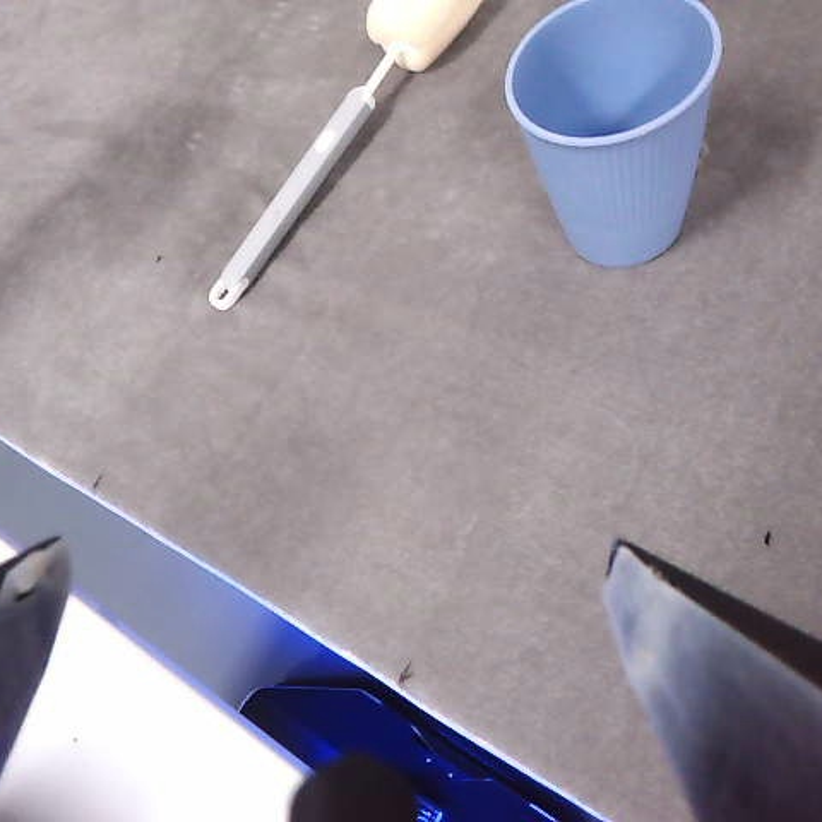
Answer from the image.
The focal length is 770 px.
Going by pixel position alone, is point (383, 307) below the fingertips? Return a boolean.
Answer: false
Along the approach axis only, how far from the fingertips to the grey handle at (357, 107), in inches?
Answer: 15.9 inches
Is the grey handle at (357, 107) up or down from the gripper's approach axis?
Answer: up
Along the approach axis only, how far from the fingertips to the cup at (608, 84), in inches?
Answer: 10.6 inches
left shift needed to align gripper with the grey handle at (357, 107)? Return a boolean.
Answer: false
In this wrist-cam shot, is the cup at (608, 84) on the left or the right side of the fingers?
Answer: right
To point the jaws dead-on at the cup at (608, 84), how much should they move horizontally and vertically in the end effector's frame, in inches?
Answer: 4.8 inches to the right, 3.2 inches up
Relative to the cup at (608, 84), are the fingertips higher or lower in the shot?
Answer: lower
